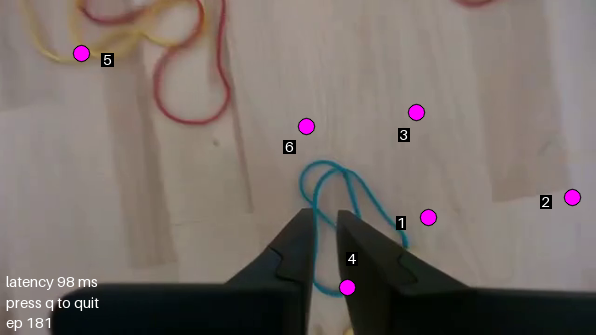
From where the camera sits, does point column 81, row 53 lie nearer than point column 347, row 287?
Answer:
No.
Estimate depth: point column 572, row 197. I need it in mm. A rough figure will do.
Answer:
Maybe 179 millimeters.
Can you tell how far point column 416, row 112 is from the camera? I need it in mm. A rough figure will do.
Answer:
It's 175 millimeters away.
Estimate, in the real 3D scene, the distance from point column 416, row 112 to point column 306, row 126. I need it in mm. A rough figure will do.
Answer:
Roughly 65 millimeters in a straight line.
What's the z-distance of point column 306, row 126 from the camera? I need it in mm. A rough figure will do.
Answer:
The depth is 173 millimeters.
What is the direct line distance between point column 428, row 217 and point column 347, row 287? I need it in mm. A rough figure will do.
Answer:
Roughly 105 millimeters in a straight line.
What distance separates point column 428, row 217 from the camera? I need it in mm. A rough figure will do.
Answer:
The depth is 176 millimeters.
